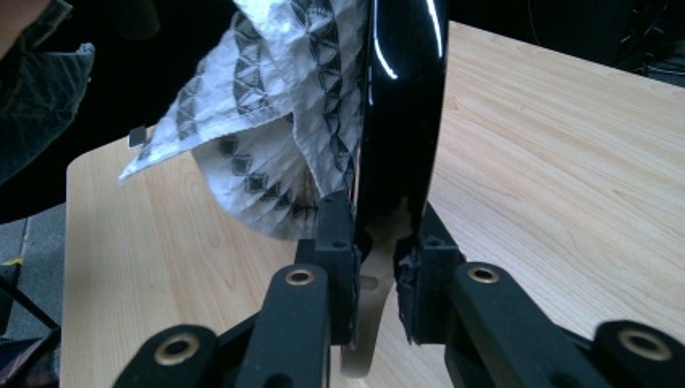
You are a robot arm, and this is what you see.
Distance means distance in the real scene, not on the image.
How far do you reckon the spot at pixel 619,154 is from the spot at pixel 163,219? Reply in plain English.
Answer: About 42.0 cm apart.
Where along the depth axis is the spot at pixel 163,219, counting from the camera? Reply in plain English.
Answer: It's roughly 33.6 cm from the lens.
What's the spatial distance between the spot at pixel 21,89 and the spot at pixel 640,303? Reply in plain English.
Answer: 39.9 cm or so.
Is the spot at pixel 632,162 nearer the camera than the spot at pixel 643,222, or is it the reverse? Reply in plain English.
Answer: That's the spot at pixel 643,222.
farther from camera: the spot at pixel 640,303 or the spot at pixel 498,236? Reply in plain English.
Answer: The spot at pixel 498,236 is further away.
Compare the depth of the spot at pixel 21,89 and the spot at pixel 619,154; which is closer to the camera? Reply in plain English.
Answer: That's the spot at pixel 21,89.
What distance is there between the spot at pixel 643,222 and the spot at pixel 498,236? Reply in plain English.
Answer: The distance is about 10.3 cm.
